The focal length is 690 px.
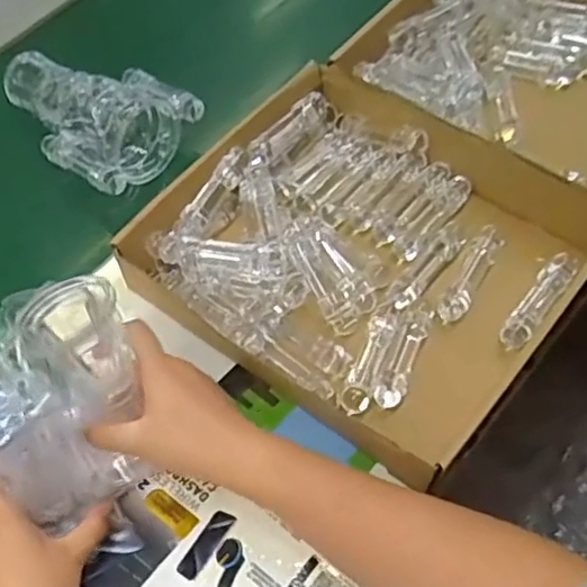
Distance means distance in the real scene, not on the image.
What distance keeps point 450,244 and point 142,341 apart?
285 mm

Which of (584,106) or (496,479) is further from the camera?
(496,479)

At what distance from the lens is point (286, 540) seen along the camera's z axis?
0.469 m

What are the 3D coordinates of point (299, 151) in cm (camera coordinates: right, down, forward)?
(0.5, -12.7, 65.3)

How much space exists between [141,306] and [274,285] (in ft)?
0.379

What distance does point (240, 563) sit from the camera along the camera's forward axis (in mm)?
456

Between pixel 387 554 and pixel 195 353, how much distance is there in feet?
0.804

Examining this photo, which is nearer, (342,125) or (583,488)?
(342,125)

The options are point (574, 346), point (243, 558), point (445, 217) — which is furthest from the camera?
point (574, 346)

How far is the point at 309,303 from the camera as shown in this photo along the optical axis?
0.575m

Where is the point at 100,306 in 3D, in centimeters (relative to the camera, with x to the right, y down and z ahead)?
(-12.0, 0.9, 42.8)

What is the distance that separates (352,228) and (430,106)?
12.4 centimetres

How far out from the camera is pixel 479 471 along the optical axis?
935mm

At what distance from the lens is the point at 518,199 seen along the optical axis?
0.614m

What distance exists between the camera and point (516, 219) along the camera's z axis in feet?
2.027

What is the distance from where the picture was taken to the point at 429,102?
24.90 inches

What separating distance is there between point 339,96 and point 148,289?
263 millimetres

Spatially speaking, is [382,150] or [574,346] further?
[574,346]

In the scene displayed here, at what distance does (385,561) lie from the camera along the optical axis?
1.289ft

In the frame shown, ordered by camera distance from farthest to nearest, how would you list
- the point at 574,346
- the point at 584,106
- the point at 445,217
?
the point at 574,346, the point at 584,106, the point at 445,217

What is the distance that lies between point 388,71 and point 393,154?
7.5 centimetres

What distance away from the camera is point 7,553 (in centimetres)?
39.9

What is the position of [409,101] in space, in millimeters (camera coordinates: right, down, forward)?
(100, -164, 636)
